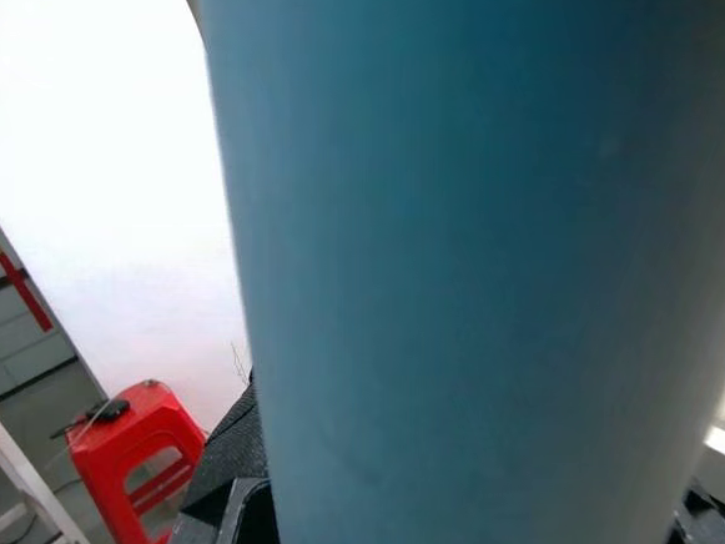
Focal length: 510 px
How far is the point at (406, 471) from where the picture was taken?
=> 5.3 cm.
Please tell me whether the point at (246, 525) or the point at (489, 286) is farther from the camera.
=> The point at (246, 525).
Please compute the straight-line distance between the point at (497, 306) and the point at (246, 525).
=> 4.5 cm.
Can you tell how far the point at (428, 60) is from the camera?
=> 3.7 cm.
